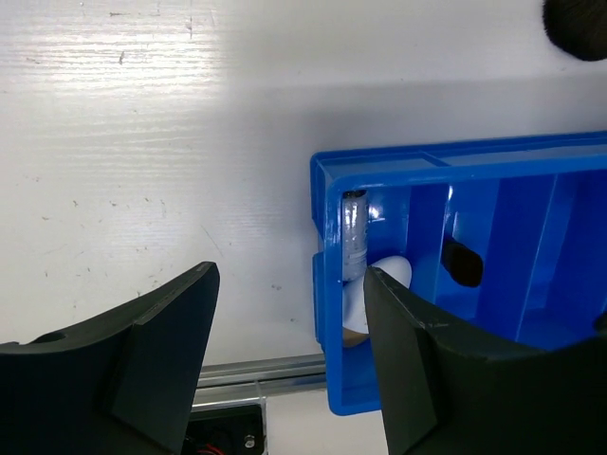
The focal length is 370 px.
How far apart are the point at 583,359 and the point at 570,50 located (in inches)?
13.70

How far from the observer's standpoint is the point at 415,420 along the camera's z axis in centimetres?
7.9

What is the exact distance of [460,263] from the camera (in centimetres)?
30.6

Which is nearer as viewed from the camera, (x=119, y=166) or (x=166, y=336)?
(x=166, y=336)

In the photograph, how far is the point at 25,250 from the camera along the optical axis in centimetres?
28.5

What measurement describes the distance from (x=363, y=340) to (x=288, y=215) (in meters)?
0.142

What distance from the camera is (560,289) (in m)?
0.369

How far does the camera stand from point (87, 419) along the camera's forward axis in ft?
0.215

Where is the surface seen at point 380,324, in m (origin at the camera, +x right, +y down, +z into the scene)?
(0.024, 0.029, 0.115)

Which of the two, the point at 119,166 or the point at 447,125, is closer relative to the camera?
the point at 119,166

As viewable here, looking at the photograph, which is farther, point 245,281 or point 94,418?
point 245,281

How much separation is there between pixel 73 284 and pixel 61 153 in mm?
109

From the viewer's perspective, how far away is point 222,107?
26.7cm

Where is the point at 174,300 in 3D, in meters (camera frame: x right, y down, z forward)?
(-0.036, 0.019, 0.103)

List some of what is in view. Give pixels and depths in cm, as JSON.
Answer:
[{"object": "vial", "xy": [354, 236], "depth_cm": 28.2}]

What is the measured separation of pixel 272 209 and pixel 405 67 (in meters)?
0.148

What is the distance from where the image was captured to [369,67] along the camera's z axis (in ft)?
0.894

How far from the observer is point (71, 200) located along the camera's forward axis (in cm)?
27.6
